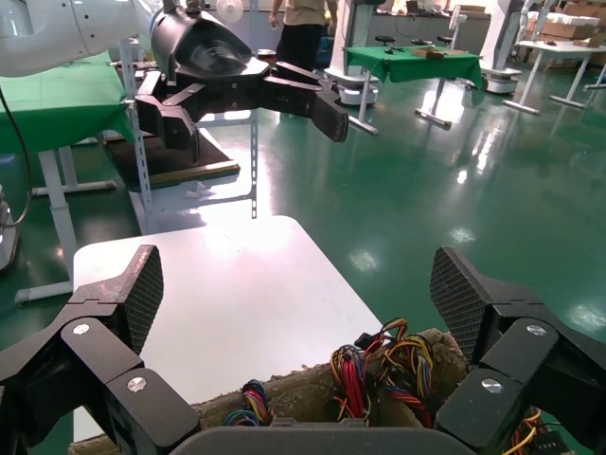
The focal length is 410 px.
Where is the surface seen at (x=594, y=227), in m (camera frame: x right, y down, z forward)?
(1.686, 0.004, 2.530)

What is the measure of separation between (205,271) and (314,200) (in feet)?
5.556

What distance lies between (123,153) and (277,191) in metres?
1.008

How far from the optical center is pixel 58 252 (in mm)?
1928

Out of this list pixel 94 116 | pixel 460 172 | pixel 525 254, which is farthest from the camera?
pixel 460 172

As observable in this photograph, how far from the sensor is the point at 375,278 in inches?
78.55

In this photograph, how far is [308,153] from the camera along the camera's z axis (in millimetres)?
3211

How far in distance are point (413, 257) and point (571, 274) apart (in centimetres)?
77.4

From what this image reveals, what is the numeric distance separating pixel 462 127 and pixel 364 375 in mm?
3935

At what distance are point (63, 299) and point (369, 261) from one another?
141.8 cm

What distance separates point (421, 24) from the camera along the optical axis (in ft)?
17.472

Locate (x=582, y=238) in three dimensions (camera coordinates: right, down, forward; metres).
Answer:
(1.560, 0.062, 2.430)

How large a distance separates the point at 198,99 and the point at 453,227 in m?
2.321

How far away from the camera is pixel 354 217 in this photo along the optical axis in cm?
244.3

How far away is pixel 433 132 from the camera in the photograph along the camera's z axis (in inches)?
147.01

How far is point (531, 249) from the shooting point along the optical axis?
2306mm

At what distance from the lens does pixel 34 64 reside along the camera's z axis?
0.510m

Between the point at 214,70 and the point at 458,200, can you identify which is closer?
the point at 214,70

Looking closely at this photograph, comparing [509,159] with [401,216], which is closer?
[401,216]

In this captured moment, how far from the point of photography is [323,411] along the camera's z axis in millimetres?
416

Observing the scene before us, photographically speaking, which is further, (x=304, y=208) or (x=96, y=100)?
(x=304, y=208)

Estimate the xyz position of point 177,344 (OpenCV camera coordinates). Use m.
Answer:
(-0.235, 0.219, 0.754)

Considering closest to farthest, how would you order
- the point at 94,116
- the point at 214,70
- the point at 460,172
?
the point at 214,70 < the point at 94,116 < the point at 460,172
